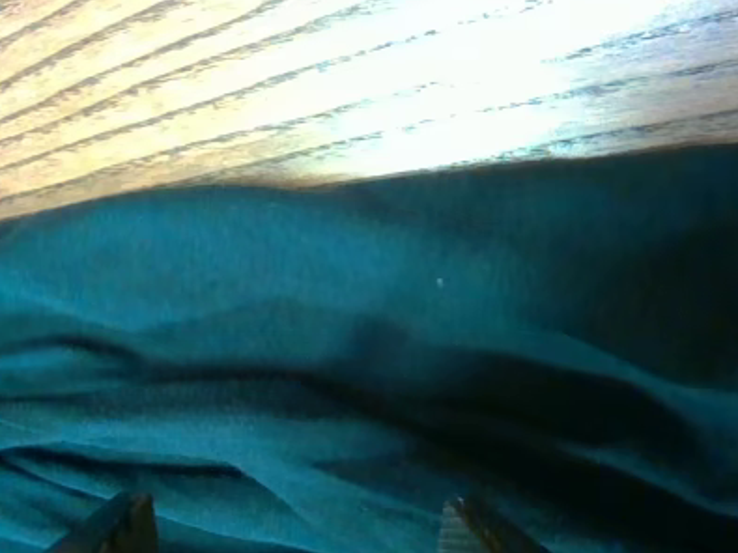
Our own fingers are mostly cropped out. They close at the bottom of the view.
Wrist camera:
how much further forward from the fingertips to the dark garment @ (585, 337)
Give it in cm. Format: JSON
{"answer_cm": 3.7}
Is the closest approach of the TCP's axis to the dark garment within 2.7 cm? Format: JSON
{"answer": false}
